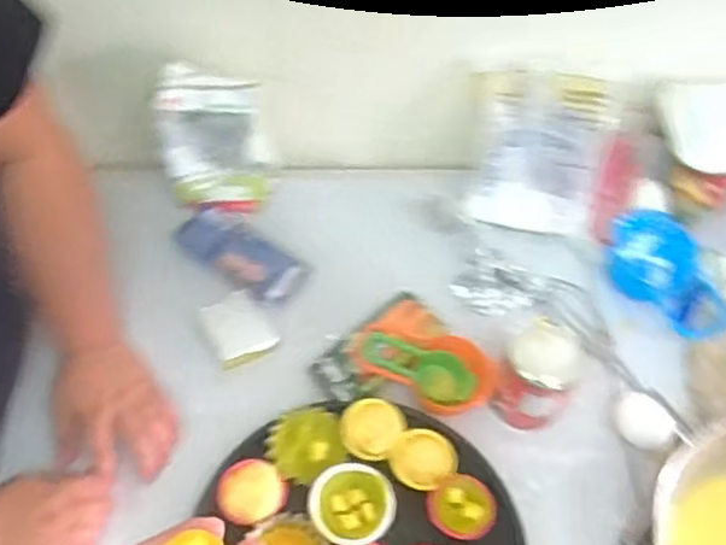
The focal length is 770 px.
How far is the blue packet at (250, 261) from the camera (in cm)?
81.9
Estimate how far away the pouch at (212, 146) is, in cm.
79.3
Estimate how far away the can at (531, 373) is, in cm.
73.5
